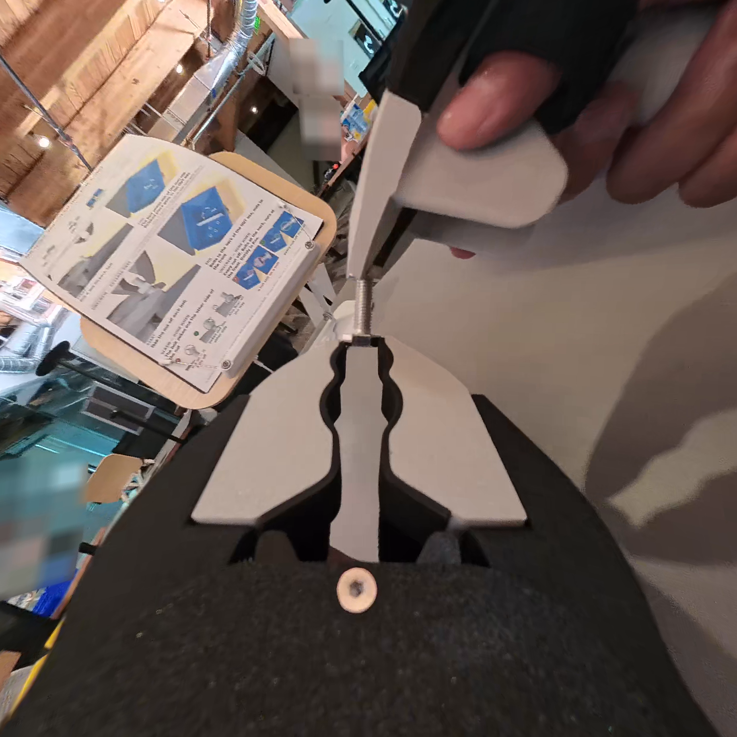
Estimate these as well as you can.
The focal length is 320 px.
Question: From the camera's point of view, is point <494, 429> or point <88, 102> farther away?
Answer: point <88, 102>

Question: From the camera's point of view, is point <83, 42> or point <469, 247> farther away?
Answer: point <83, 42>

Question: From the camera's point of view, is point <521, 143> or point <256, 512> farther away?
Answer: point <521, 143>

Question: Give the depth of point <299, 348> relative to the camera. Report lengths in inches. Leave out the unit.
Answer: 148.8

